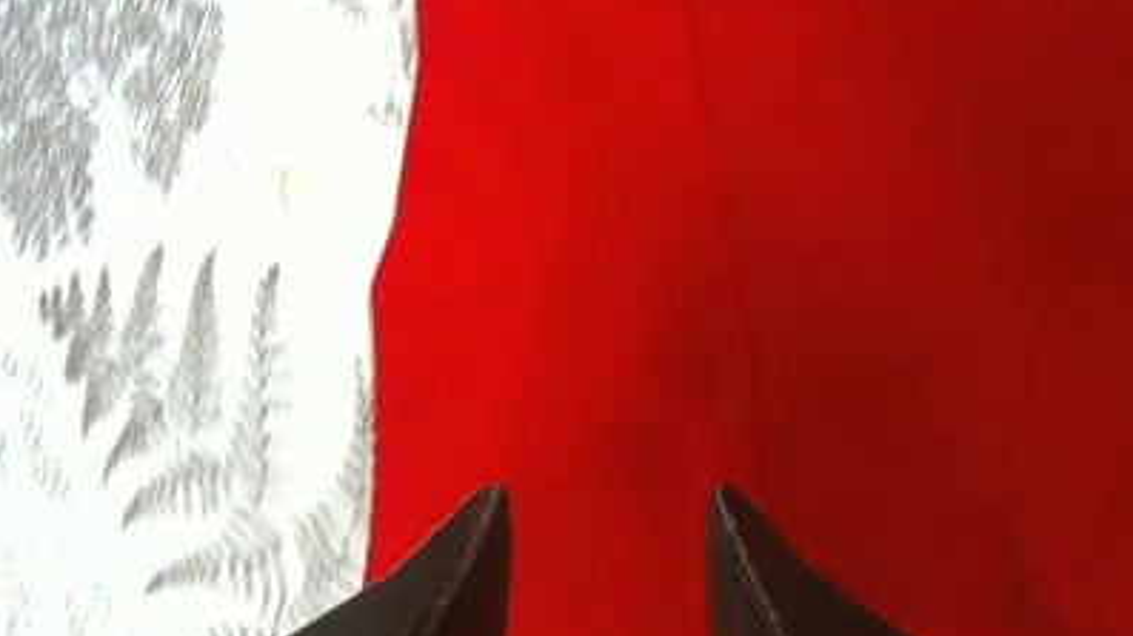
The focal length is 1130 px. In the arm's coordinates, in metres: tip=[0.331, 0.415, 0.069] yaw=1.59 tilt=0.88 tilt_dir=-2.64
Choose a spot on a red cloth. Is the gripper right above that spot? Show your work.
Red cloth: pixel (971, 124)
Going straight down, the gripper lands at: (735, 453)
Gap right in the image ≈ 0.036 m
Gap up in the image ≈ 0.052 m
Image right, in the arm's axes = (cos(yaw), sin(yaw)) = (cos(1.59), sin(1.59)) = (-0.019, 1.000)
Image up, in the arm's axes = (-sin(yaw), cos(yaw)) = (-1.000, -0.019)
Move = gap right · image right + gap up · image up = 0.036 · (-0.019, 1.000) + 0.052 · (-1.000, -0.019) = (-0.053, 0.035) m
Goal = tip + move = (0.331, 0.415) + (-0.053, 0.035) = (0.278, 0.450) m
Length of the move = √((-0.053)² + 0.035²) = 0.064 m
Lined up (within 0.02 m)? 0.064 ≥ 0.02, so no
